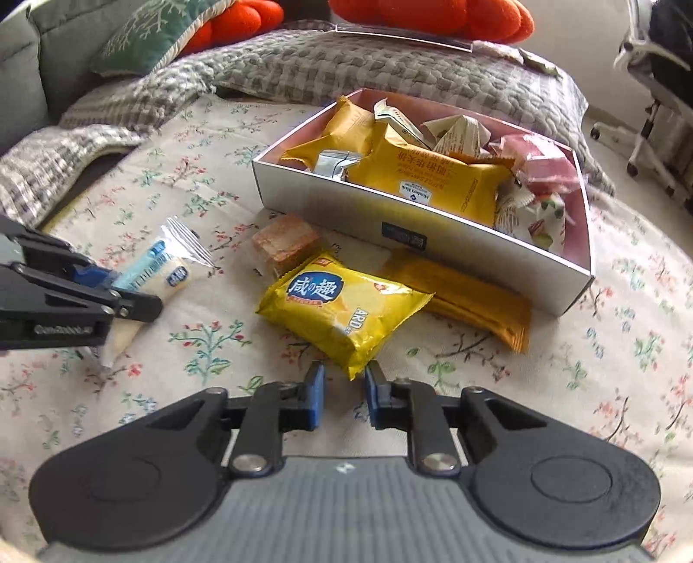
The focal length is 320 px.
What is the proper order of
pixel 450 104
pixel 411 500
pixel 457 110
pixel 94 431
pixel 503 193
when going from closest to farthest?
pixel 411 500
pixel 94 431
pixel 503 193
pixel 457 110
pixel 450 104

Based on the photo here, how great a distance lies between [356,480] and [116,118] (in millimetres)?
584

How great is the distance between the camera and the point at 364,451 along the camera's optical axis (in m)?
0.142

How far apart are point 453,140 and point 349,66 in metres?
0.212

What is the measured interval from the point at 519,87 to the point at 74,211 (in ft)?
1.827

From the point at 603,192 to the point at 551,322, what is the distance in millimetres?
229

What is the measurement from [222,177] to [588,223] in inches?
12.40

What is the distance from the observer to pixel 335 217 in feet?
0.725

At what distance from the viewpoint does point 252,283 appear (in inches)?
8.22

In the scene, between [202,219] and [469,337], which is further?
[202,219]

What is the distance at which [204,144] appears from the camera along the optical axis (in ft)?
1.077

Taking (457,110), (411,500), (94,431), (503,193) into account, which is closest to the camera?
(411,500)

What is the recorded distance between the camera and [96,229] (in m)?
0.250

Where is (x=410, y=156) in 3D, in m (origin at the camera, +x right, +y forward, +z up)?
(0.045, 0.201, 0.093)

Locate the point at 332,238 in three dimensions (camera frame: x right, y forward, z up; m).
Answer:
(-0.008, 0.231, 0.040)

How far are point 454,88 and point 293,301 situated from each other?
317 millimetres

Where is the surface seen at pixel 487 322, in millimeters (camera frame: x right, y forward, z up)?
(84, 173, -16)

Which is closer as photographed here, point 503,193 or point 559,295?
point 559,295

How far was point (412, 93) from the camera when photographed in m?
0.321

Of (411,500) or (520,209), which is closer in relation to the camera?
(411,500)

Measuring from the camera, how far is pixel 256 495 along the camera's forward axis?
4.7 centimetres

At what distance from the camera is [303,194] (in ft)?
0.717

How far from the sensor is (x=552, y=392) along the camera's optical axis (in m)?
0.155
